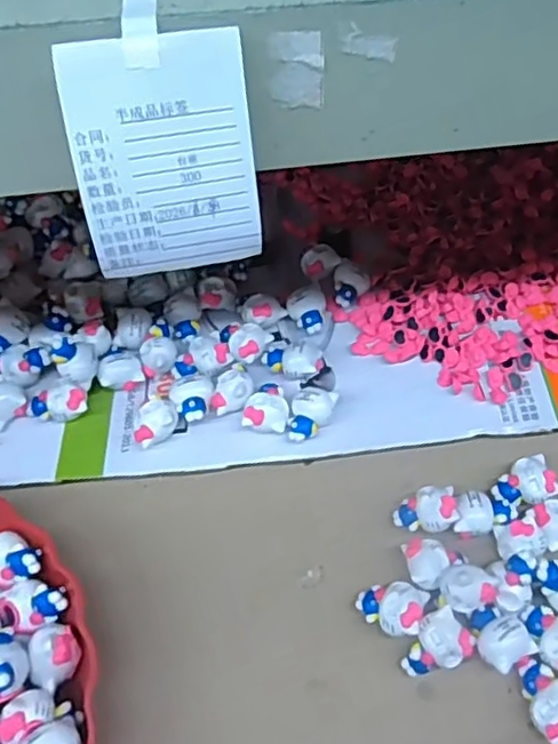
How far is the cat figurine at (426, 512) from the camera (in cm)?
37.8
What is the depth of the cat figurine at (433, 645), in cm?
33.9
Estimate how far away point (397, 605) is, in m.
0.340
